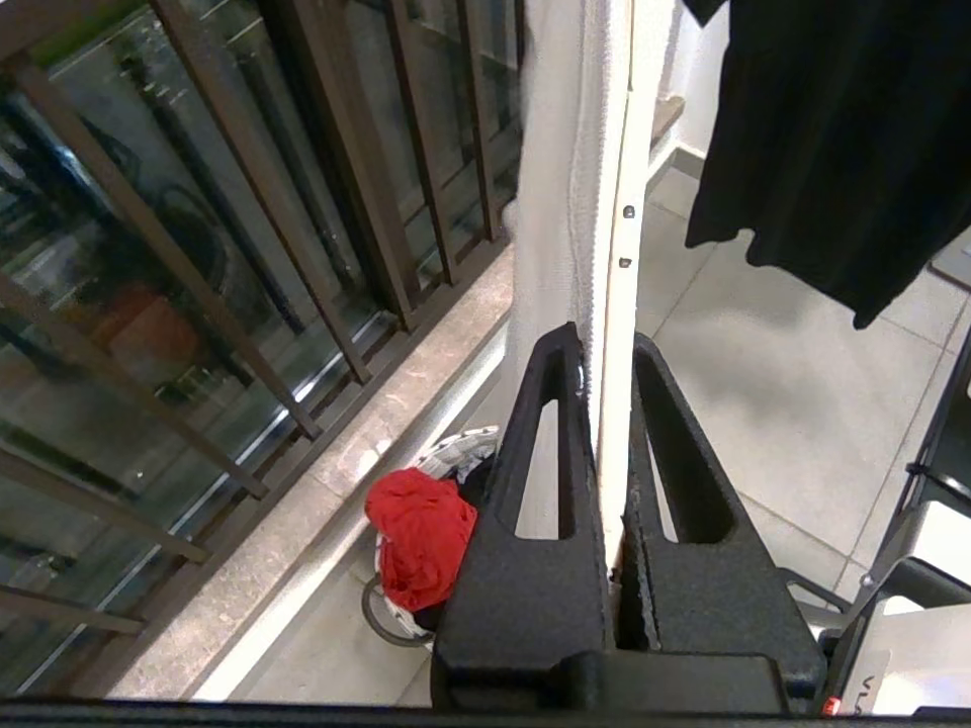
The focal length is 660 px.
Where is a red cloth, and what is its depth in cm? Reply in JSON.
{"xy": [419, 512], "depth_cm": 99.6}
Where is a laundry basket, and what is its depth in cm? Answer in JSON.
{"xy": [464, 448], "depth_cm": 111.2}
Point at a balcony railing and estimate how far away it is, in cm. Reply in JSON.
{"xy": [203, 175], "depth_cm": 71.5}
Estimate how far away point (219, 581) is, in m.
1.023
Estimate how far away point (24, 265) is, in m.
0.589
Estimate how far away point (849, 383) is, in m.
1.463
